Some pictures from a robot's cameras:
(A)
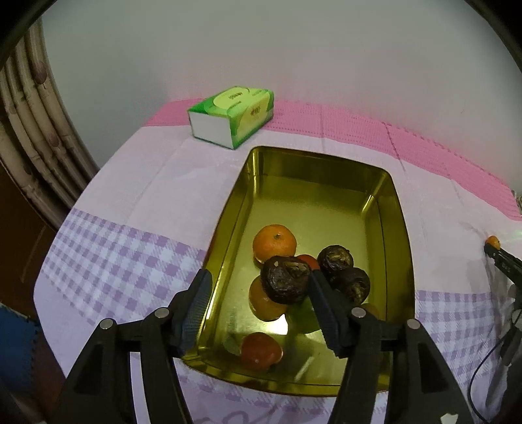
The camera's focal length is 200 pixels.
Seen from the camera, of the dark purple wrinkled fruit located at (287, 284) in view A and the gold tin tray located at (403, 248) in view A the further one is the gold tin tray.
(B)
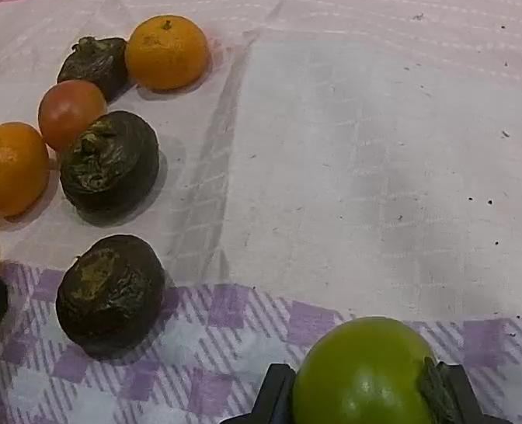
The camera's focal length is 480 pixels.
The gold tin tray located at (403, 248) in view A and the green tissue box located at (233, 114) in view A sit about 27.5 cm from each other.
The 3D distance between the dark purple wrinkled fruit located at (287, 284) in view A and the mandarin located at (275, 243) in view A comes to 4.9 cm.
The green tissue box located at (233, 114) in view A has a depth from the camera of 26.3 cm.
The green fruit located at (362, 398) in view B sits 8.8 cm from the camera.
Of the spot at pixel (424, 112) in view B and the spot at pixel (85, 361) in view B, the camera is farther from the spot at pixel (424, 112) in view B.
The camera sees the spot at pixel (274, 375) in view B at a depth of 10.7 cm.
